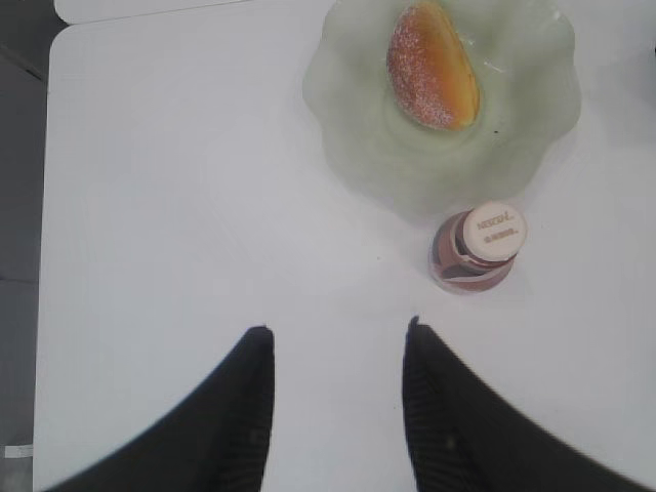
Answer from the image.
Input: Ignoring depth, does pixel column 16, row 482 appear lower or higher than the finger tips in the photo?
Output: In the photo, pixel column 16, row 482 appears lower than the finger tips.
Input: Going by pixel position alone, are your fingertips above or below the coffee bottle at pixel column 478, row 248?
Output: The fingertips appear below the coffee bottle at pixel column 478, row 248 in the image.
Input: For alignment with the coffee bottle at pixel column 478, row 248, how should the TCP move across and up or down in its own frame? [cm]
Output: It's 7.8 centimetres right and 3.5 centimetres down.
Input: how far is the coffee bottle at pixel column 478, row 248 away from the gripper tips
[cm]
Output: I estimate 17.3 centimetres.
